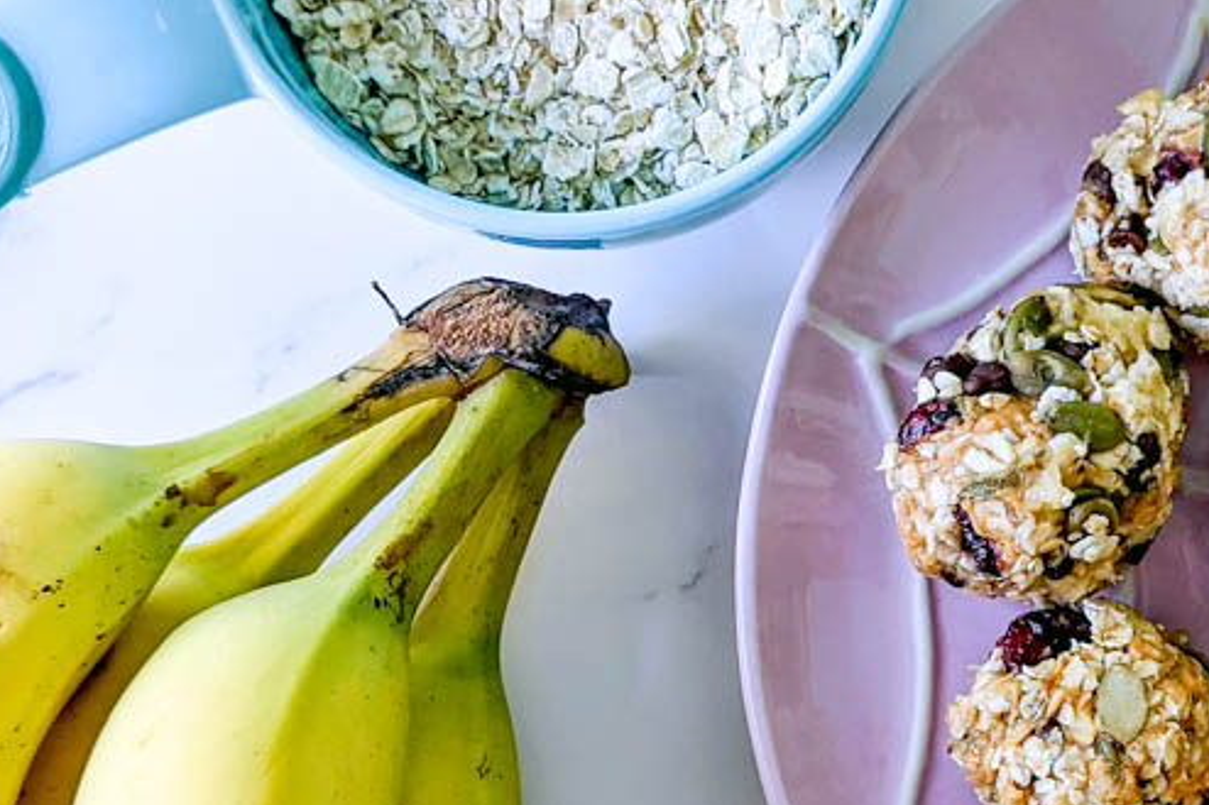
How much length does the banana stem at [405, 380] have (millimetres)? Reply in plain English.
My estimate is 56mm.
